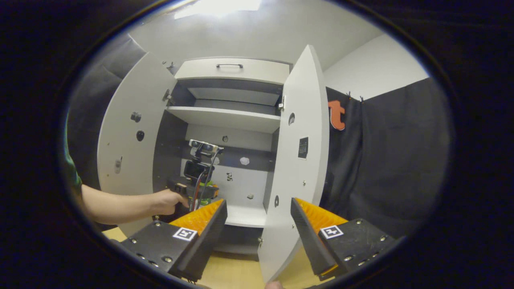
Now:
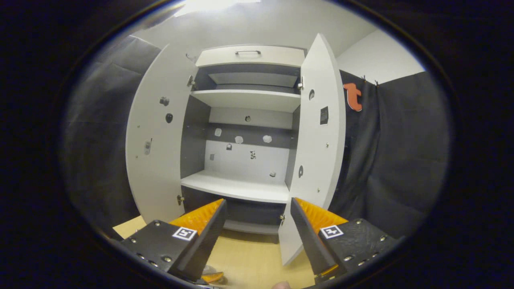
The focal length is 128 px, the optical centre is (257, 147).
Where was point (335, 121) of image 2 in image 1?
[318, 155]
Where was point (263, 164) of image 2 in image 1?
[240, 186]
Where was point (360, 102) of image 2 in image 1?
[343, 121]
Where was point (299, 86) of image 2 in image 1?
[280, 106]
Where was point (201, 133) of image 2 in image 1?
[176, 151]
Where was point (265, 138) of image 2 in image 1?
[242, 160]
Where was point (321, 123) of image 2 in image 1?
[299, 155]
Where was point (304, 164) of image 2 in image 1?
[280, 195]
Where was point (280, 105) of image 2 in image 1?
[259, 125]
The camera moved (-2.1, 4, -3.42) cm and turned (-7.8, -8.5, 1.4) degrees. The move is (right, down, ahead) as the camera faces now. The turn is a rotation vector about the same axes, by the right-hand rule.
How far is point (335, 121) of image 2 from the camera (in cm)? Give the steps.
Match in image 1: (318, 155)
Lens distortion: too large to triangulate
Depth ≈ 19.3 cm
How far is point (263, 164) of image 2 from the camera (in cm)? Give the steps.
Match in image 1: (240, 186)
Lens distortion: too large to triangulate
Depth ≈ 72.4 cm
